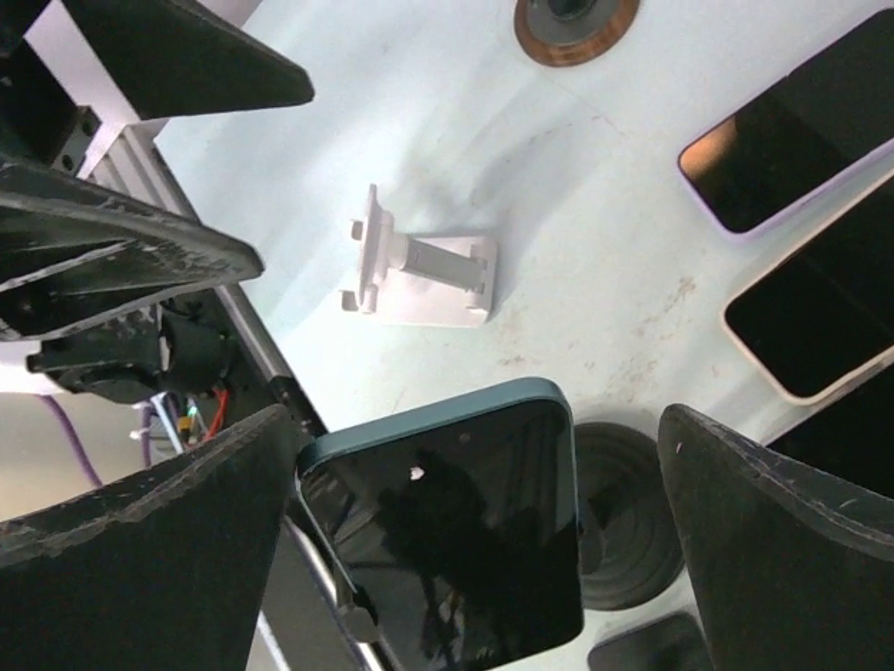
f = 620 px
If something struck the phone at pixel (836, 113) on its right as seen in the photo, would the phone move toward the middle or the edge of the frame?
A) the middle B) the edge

A) the middle

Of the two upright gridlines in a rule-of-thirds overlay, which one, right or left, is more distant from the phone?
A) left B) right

A) left

